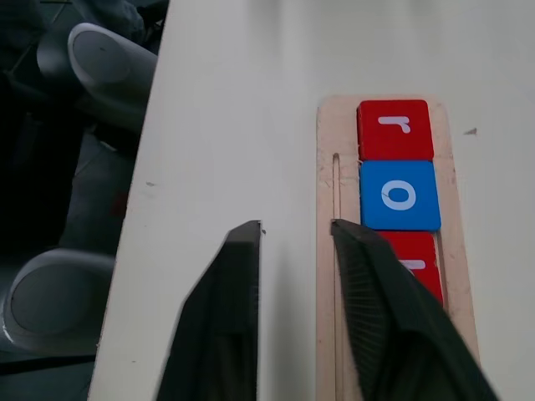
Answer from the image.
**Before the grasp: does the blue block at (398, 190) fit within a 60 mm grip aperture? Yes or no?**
yes

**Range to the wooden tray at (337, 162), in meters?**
0.15 m

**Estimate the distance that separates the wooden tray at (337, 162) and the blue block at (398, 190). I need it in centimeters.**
3 cm

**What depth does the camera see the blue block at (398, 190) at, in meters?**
0.13 m

